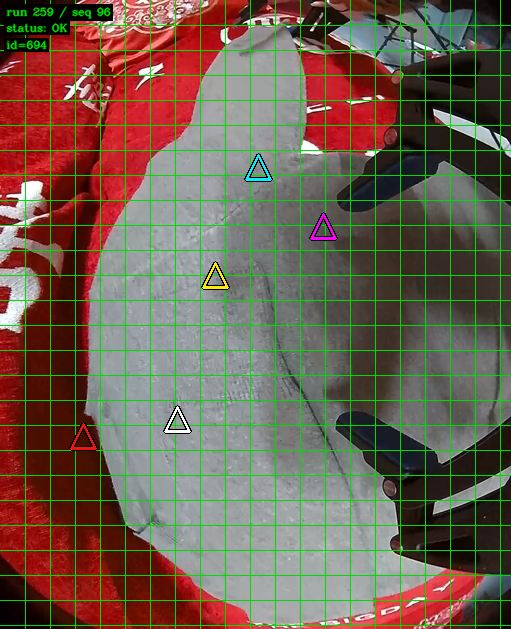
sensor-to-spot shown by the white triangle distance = 135 millimetres
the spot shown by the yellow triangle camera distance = 148 millimetres
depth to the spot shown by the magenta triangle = 140 millimetres
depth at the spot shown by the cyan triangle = 153 millimetres
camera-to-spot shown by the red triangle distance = 150 millimetres
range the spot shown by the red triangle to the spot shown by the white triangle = 116 millimetres
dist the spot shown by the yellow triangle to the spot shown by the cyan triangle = 86 millimetres
